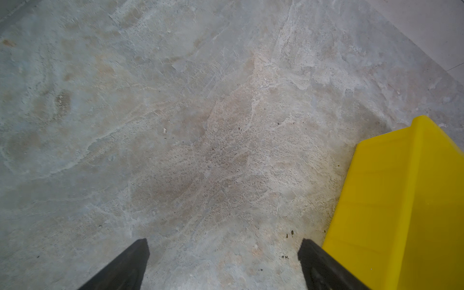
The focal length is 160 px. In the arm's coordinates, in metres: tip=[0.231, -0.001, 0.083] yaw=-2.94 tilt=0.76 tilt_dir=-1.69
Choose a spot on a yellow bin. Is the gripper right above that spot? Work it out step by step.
Yellow bin: pixel (395, 237)
Spot straight below the gripper: (203, 223)
Gap right in the picture ≈ 0.154 m
Gap up in the picture ≈ -0.008 m
Picture right, in the arm's axes = (cos(yaw), sin(yaw)) = (cos(-2.94), sin(-2.94)) = (-0.980, -0.200)
Picture up, in the arm's axes = (-sin(yaw), cos(yaw)) = (0.200, -0.980)
Move = gap right * picture right + gap up * picture up = 0.154 * (-0.980, -0.200) + (-0.008) * (0.200, -0.980) = (-0.153, -0.023) m
New position = tip + move = (0.231, -0.001) + (-0.153, -0.023) = (0.078, -0.024) m
Length of the move = sqrt((-0.153)^2 + (-0.023)^2) = 0.155 m
Lined up (within 0.02 m)? 0.155 >= 0.02, so no
